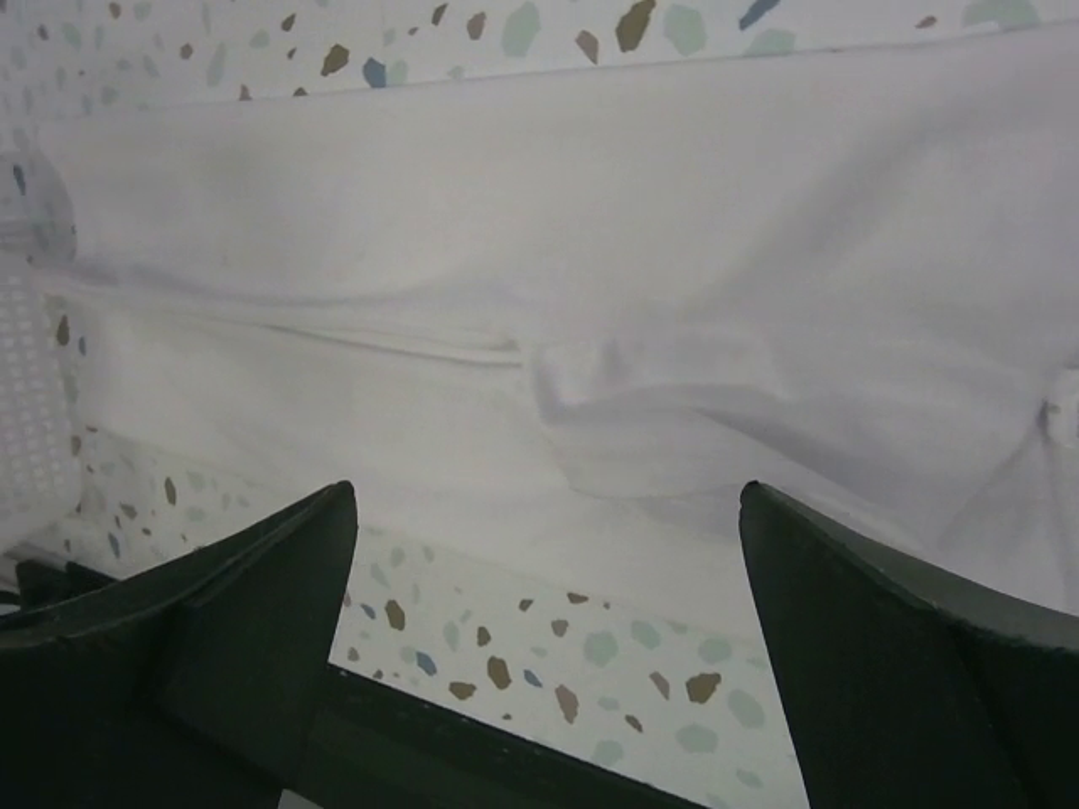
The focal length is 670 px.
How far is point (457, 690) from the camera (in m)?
0.366
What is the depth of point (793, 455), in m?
0.254
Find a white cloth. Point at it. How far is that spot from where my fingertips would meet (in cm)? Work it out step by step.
Where the fingertips would meet: at (546, 494), depth ≈ 14.9 cm
White cloth: at (788, 273), depth ≈ 24.0 cm
Forward = object depth - fingertip depth = 24.0 - 14.9 = 9.1 cm
Right of the fingertips ≈ 8.7 cm
Down from the fingertips ≈ -6.9 cm
Distance = √(forward² + right² + down²) = √(9.1² + 8.7² + (-6.9)²) = 14.4 cm
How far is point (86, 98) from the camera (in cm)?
40.9
